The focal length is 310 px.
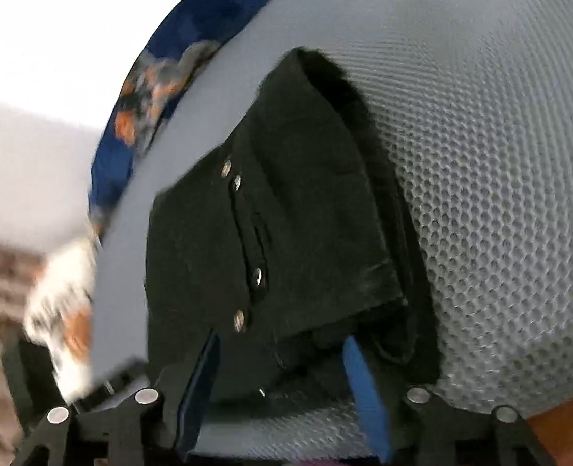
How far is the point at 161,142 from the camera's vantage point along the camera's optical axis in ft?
1.875

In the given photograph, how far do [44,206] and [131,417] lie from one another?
1118 millimetres

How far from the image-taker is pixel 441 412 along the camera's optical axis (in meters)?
0.064

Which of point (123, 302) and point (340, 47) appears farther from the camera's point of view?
point (123, 302)

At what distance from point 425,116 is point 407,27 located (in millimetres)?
92

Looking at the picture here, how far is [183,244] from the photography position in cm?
23.5

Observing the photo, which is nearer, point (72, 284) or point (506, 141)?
point (506, 141)

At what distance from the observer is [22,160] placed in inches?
26.03

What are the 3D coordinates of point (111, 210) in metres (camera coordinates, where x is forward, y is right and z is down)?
(0.771, -0.482, -0.070)

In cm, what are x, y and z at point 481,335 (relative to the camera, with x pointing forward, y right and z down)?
(11.1, 8.4, 4.2)

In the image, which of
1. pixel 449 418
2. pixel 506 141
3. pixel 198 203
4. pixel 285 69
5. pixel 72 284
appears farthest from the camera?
pixel 72 284

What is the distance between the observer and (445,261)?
0.133 metres

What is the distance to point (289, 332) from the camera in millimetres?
125

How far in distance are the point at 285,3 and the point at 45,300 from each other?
3.435 ft

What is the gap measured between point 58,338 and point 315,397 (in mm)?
913

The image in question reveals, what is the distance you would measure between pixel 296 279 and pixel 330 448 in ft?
0.333

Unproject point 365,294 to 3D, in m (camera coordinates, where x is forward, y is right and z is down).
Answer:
(0.106, 0.028, 0.021)

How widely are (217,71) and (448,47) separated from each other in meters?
0.398

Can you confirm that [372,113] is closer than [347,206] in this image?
No

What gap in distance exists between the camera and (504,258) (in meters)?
0.113

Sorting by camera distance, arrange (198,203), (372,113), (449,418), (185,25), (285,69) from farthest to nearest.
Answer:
(185,25)
(198,203)
(372,113)
(285,69)
(449,418)

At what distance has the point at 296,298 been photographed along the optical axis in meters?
0.131

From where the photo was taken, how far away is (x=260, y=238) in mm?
170
